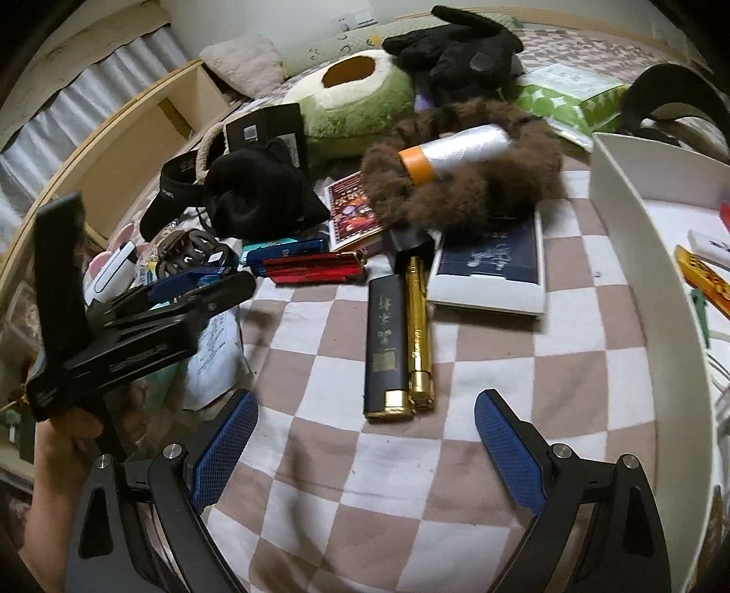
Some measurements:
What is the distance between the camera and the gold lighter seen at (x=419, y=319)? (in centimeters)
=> 13.2 centimeters
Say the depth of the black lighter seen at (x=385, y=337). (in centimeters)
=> 14.0 centimeters
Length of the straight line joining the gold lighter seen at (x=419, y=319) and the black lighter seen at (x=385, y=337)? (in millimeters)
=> 20 millimeters
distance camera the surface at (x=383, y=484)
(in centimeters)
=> 10.9 centimeters
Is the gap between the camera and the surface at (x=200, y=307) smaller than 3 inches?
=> No
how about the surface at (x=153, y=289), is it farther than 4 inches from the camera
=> Yes
